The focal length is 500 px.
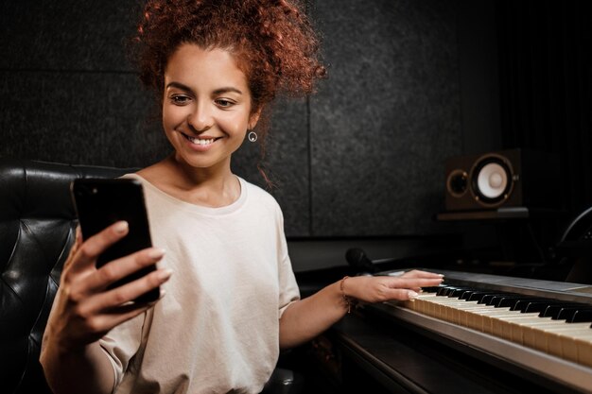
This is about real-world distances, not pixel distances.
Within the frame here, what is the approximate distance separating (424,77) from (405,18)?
286 millimetres

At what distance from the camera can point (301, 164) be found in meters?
2.21

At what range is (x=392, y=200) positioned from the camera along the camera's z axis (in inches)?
90.4

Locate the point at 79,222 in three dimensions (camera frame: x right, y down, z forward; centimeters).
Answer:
(-25, 3, 56)

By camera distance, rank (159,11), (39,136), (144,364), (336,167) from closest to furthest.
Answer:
(144,364)
(159,11)
(39,136)
(336,167)

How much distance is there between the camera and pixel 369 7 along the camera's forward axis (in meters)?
2.29

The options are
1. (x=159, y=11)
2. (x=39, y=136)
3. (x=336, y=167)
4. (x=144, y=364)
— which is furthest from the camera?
(x=336, y=167)

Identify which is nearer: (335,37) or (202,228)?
(202,228)

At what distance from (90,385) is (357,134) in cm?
175

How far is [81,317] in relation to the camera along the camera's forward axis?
0.56 meters

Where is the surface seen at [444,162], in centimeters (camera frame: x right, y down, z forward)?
(67, -15, 226)

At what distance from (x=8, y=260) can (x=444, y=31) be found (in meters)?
2.05

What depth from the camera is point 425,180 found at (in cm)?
232

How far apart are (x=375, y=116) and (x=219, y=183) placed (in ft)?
4.31

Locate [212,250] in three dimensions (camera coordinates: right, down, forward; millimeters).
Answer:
(-173, 112, 1028)

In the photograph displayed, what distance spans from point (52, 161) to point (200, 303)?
4.03 feet

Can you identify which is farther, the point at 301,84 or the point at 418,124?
the point at 418,124

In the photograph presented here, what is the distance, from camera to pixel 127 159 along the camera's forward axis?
1959 millimetres

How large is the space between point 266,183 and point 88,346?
151 cm

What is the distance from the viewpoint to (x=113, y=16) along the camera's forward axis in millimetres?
1993

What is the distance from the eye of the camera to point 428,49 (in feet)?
7.67

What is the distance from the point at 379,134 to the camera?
7.52ft
